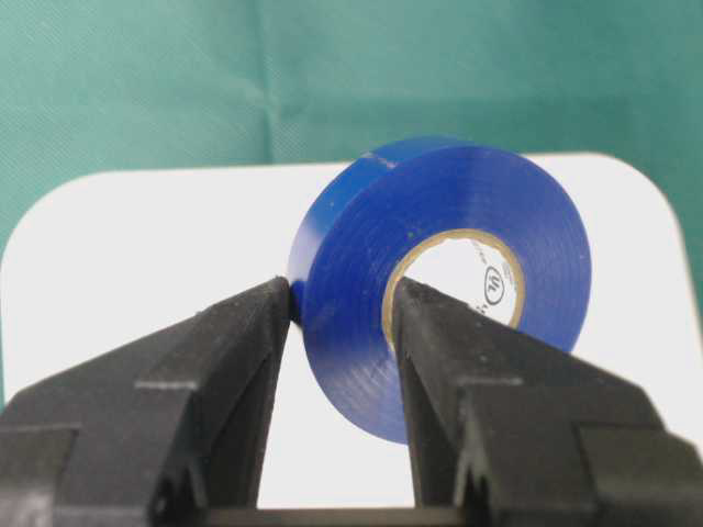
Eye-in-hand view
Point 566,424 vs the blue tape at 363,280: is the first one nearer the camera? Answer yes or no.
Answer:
yes
